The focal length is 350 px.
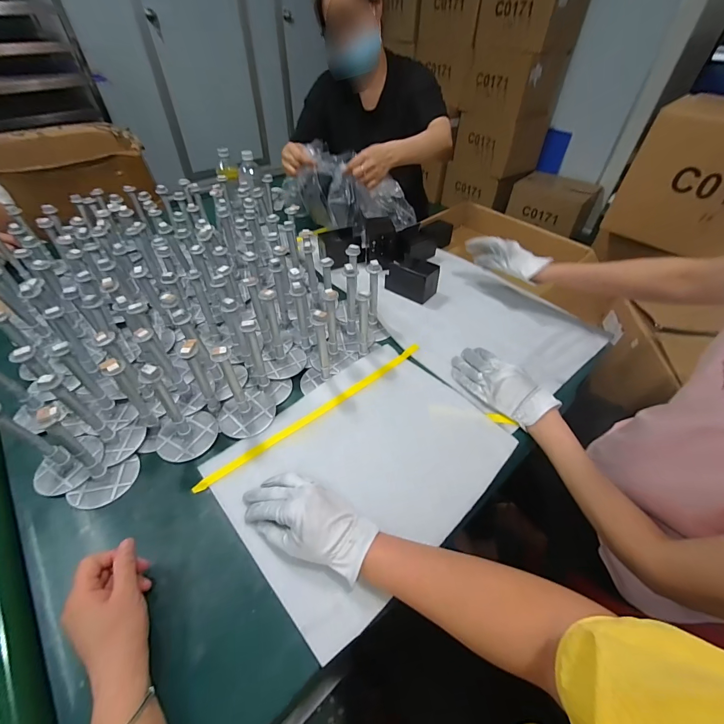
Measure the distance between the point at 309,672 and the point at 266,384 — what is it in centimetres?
40.2

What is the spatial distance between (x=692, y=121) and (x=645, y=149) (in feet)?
0.409

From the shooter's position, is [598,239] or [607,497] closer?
[607,497]

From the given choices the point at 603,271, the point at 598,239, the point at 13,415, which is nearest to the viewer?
the point at 13,415

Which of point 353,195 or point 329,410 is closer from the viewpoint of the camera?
point 329,410

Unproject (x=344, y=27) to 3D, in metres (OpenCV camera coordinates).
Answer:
(-0.048, -0.934, 0.974)

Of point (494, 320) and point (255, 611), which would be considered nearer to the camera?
point (255, 611)

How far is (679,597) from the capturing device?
37.1cm

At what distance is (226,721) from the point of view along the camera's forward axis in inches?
13.48

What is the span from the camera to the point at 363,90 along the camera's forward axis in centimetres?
109.5

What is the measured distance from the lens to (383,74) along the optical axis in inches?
41.96

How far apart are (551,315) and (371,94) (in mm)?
897

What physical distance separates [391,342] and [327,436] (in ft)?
0.832

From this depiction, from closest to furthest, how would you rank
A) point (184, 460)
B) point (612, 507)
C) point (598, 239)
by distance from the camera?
1. point (612, 507)
2. point (184, 460)
3. point (598, 239)

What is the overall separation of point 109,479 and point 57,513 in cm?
12.2

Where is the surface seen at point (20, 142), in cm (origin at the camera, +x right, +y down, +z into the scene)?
(-147.4, -94.8, 150.2)

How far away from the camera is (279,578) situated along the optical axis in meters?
0.420

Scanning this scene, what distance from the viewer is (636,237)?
3.781ft

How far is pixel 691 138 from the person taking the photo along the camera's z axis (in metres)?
0.953

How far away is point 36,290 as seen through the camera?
560mm

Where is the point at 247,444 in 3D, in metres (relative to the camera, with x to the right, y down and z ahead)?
(-0.182, 0.131, 0.555)

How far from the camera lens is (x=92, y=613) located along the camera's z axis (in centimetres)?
35.2

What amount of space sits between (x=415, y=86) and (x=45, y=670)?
1.454 meters
